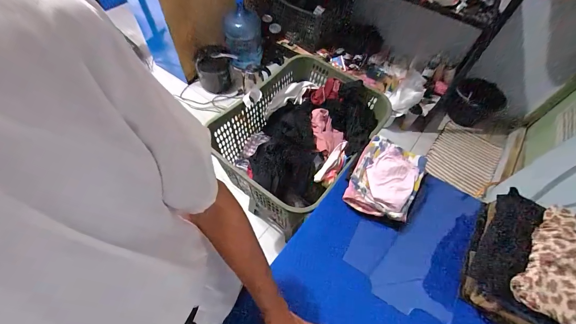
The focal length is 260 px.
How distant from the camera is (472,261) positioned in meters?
0.556

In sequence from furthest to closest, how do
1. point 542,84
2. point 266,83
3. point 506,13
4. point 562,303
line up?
point 542,84 → point 506,13 → point 266,83 → point 562,303

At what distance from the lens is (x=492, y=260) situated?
1.744ft

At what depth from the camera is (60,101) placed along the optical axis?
0.151 meters

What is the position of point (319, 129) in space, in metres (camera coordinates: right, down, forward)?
(0.112, -0.114, 0.921)

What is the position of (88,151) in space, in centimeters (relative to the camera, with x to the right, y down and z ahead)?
(-13.1, -0.7, 17.0)

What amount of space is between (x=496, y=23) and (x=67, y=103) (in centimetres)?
185.4

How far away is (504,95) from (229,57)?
1822mm

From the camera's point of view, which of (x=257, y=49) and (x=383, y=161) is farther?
(x=257, y=49)

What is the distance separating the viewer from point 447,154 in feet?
5.611

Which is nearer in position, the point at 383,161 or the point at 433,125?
the point at 383,161

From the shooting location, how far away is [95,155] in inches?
6.85

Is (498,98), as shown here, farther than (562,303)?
Yes

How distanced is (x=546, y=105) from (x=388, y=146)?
1.655 metres

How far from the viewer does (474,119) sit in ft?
5.881

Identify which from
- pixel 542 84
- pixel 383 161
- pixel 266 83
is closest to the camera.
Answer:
pixel 383 161

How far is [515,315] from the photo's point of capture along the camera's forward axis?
46.7 cm

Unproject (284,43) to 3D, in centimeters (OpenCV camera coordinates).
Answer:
(-2.4, -90.7, 198.6)

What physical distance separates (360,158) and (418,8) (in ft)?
3.919

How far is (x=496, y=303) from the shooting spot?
0.484 m

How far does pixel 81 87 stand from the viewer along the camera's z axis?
0.512 ft

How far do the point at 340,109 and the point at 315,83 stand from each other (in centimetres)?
16.9

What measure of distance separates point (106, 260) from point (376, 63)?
2038mm
